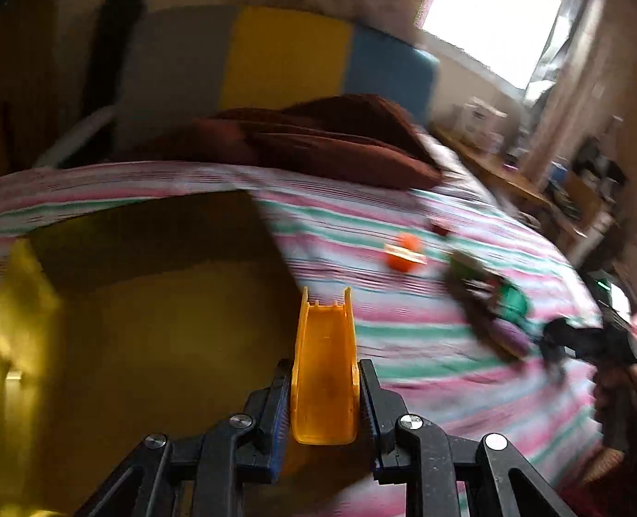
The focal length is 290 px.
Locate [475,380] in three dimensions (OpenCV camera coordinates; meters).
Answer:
(0.171, 0.128, 0.254)

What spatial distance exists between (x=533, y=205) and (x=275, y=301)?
1.396 meters

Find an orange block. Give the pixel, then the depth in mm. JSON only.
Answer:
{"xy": [403, 258], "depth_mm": 341}

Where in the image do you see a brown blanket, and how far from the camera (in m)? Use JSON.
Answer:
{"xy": [325, 140], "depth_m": 0.455}

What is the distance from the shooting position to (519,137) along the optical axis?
4.231ft

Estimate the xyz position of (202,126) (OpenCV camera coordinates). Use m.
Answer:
(-0.182, -0.213, 0.390)

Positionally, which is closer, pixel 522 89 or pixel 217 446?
pixel 217 446

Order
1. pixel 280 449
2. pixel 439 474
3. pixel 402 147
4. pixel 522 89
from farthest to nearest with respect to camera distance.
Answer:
pixel 522 89
pixel 402 147
pixel 280 449
pixel 439 474

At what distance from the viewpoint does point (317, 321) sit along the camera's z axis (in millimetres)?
134

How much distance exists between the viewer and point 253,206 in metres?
0.294

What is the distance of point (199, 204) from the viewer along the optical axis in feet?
0.892

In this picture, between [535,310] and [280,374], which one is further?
[535,310]

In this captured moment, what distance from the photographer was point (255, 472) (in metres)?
0.056

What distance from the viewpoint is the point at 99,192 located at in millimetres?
319

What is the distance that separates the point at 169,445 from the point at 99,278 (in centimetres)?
25.0

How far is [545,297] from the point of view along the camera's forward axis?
0.438 meters

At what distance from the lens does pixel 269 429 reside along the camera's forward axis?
0.221 ft

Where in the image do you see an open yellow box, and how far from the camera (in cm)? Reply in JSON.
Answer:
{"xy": [108, 338], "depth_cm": 18.8}

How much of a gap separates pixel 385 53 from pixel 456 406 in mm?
1036

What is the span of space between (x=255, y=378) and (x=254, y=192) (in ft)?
0.859
